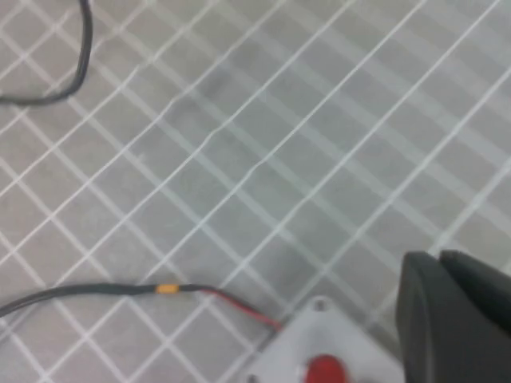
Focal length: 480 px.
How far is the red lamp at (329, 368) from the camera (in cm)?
26.5
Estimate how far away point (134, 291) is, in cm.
37.3
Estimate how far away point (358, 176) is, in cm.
39.1
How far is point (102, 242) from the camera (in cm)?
39.1
